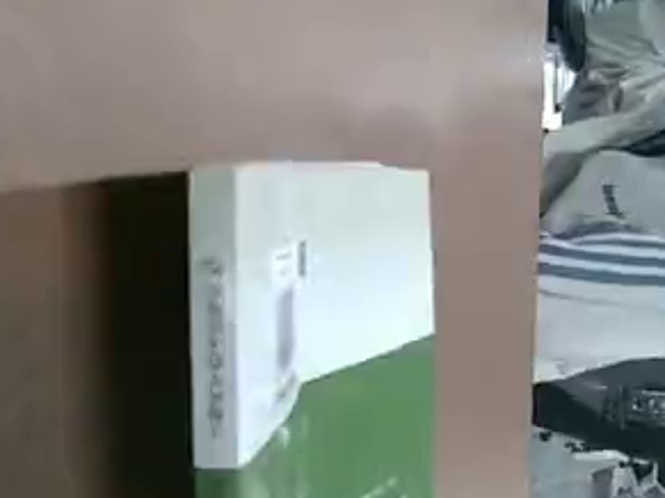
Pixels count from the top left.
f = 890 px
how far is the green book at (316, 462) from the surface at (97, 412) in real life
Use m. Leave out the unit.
0.075
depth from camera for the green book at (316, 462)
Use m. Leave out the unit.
0.246
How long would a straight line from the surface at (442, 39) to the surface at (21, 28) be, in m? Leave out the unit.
0.253
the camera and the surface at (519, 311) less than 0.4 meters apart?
No
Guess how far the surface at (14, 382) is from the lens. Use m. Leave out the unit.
0.171
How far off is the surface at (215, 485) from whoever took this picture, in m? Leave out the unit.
0.181
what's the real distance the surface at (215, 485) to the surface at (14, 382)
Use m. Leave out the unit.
0.045
